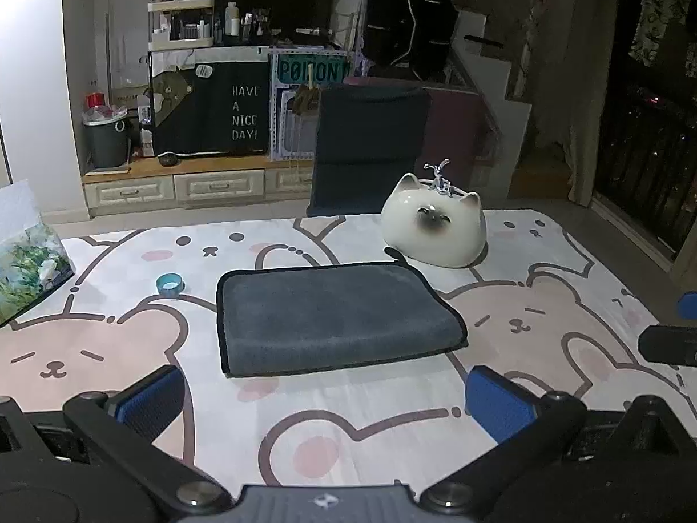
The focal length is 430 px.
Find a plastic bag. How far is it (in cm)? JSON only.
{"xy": [7, 265], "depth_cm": 47.4}
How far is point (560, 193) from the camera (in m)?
2.79
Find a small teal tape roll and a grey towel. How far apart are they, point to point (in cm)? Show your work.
Small teal tape roll: at (170, 283), depth ≈ 57.3 cm
Grey towel: at (335, 316), depth ≈ 54.2 cm
Offset across the image ≈ 23.3 cm
Depth offset = 57.3 − 54.2 = 3.1 cm
Total distance = √(offset across the image² + depth offset²) = √(23.3² + 3.1²) = 23.5 cm
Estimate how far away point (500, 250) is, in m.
0.72
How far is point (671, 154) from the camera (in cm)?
206.8
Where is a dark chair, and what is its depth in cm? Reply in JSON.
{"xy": [369, 151], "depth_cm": 137.2}
